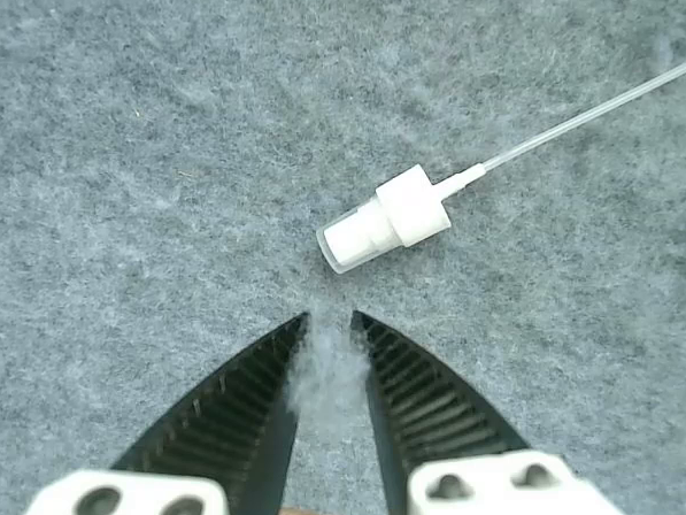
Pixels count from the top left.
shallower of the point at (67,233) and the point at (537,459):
the point at (537,459)
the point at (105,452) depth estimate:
20.0 centimeters
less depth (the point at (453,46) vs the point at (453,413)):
the point at (453,413)
